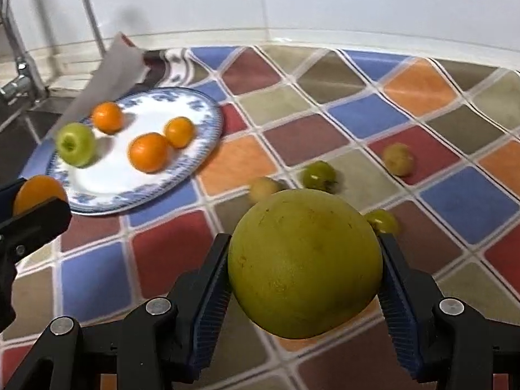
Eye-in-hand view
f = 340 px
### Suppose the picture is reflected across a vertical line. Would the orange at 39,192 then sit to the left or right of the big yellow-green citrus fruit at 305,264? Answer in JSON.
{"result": "right"}

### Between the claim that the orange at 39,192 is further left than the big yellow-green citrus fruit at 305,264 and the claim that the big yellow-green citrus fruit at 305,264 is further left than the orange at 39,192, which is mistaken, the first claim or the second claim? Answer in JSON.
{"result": "the second claim"}

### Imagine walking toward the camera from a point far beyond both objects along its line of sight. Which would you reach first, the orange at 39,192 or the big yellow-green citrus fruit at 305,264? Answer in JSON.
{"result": "the orange"}

